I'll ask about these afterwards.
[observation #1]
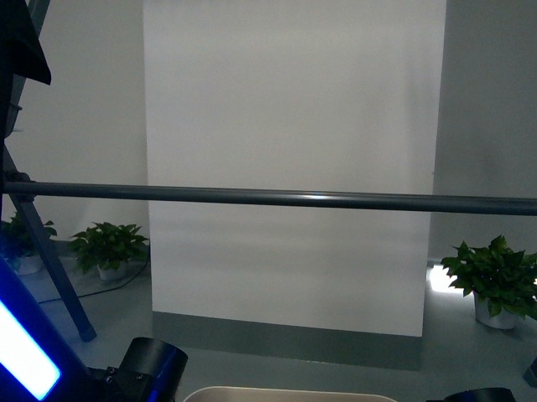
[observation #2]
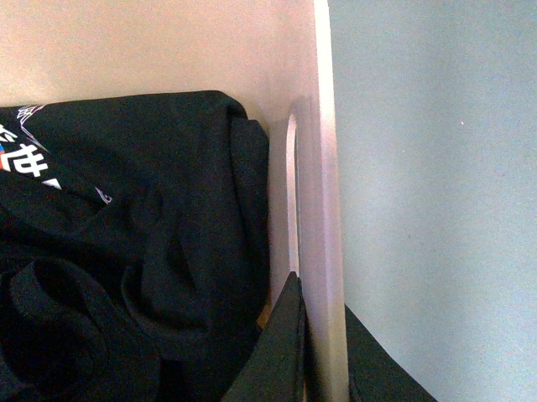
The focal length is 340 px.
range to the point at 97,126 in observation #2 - 8.2 inches
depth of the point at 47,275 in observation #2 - 7.9 inches
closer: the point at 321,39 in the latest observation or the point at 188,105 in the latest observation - the point at 321,39 in the latest observation
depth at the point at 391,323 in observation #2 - 13.3 inches
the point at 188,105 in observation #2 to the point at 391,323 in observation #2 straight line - 11.2 inches
